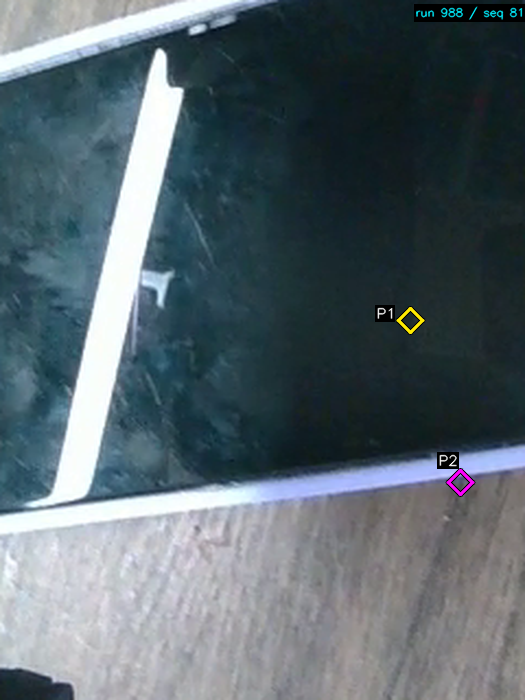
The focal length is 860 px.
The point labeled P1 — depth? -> Approx. 0.12m
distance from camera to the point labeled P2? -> Approx. 0.13m
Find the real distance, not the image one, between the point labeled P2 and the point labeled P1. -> Approx. 0.03m
